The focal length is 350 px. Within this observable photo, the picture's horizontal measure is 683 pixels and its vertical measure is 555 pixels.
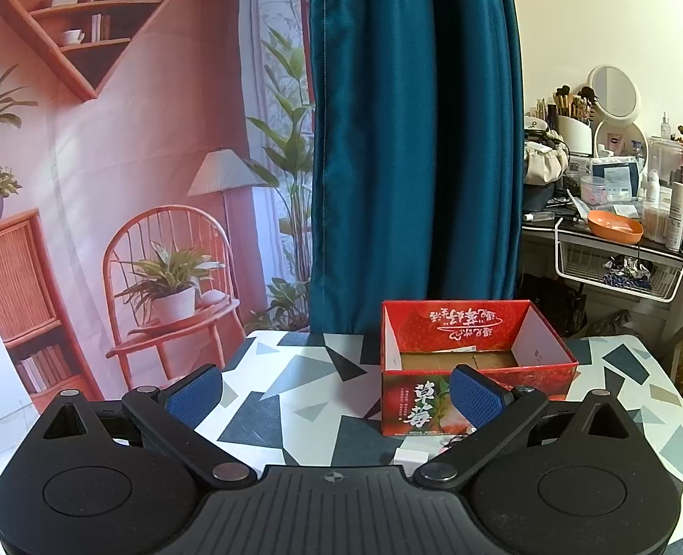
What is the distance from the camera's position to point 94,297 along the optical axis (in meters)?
0.752

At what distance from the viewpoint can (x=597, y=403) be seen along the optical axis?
0.240 ft

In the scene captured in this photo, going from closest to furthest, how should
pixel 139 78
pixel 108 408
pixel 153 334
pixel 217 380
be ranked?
pixel 108 408 → pixel 217 380 → pixel 139 78 → pixel 153 334

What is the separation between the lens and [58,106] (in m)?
0.565

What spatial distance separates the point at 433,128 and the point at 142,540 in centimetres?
63.9

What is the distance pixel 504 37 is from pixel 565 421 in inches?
26.94

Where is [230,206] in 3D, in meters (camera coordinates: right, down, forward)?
(-0.333, -0.214, 1.012)

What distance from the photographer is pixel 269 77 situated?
3.289ft

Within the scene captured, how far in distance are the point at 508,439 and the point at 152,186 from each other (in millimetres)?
965

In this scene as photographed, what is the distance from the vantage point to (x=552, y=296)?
103.5 cm

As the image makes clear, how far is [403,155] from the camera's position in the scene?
58.1cm

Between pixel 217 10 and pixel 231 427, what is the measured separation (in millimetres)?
1105

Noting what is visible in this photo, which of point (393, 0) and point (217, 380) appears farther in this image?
point (393, 0)

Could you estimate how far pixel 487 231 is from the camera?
0.659m

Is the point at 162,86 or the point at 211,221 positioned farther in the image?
the point at 211,221

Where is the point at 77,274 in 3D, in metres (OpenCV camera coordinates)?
(-0.660, -0.010, 0.703)

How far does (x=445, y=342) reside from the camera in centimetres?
67.7

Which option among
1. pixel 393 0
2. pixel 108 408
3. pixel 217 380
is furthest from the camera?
pixel 393 0

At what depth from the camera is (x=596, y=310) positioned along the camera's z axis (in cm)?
105.5

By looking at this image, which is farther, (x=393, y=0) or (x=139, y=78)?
(x=139, y=78)

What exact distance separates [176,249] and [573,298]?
1264mm

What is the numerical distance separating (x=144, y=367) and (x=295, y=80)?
1046 mm

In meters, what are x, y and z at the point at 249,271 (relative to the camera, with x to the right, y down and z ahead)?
(-0.298, -0.019, 1.116)
